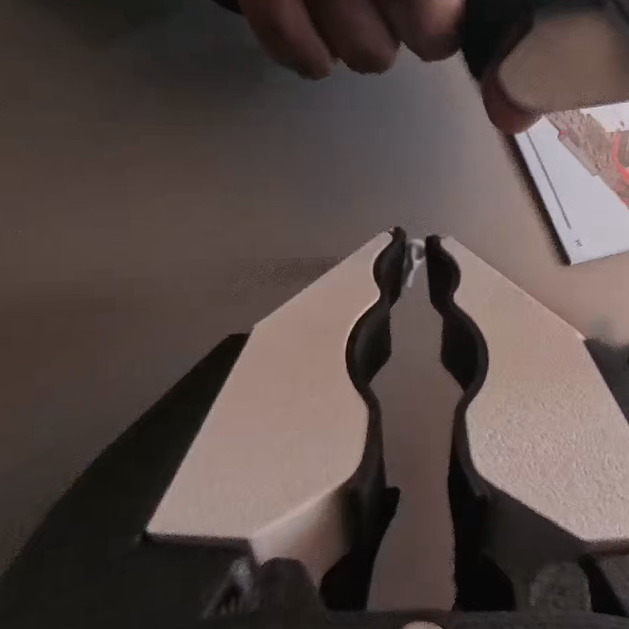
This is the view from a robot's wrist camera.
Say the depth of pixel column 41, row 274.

6.6 in

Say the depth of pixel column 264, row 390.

3.5 in

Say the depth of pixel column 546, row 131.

8.0 in

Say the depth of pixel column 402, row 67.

8.1 in

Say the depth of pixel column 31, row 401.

6.1 in

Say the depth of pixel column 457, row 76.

8.2 in

